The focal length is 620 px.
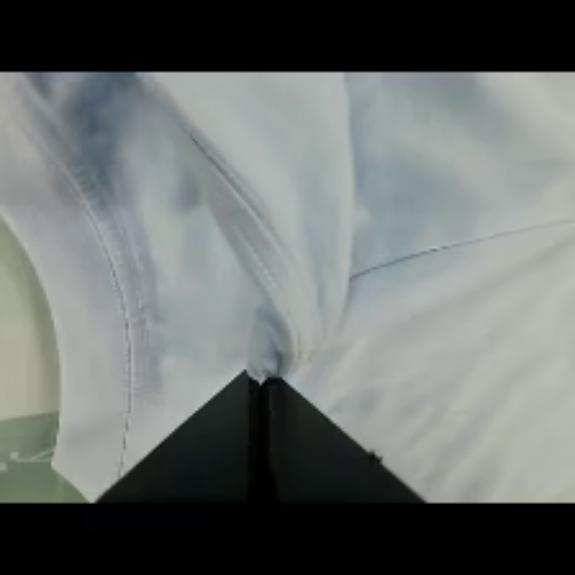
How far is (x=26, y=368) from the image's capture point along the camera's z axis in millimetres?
221

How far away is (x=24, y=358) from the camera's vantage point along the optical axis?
0.22m
